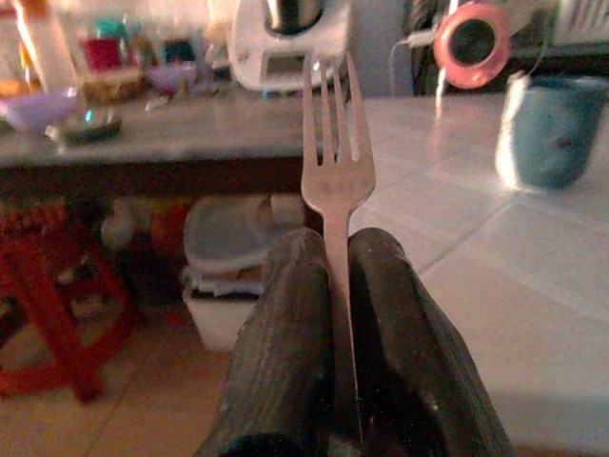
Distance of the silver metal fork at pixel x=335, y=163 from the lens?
Along the camera's viewing axis, the silver metal fork at pixel x=335, y=163 is 0.121m out.
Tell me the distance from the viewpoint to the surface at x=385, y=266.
In camera coordinates, the surface at x=385, y=266 has a depth of 0.076m.
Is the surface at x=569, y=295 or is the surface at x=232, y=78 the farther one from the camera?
Looking at the surface at x=569, y=295 and the surface at x=232, y=78, the one further back is the surface at x=232, y=78.
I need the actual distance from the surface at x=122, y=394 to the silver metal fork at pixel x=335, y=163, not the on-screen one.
Between the surface at x=122, y=394 and the silver metal fork at pixel x=335, y=163, the distance is 1.136m.
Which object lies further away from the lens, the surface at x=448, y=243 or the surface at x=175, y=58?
In this photo, of the surface at x=448, y=243 and the surface at x=175, y=58, the more distant one is the surface at x=175, y=58.
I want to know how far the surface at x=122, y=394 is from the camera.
The range from the camera to the surface at x=122, y=394 is 1.025m.
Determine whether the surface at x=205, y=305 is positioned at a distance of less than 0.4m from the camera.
no
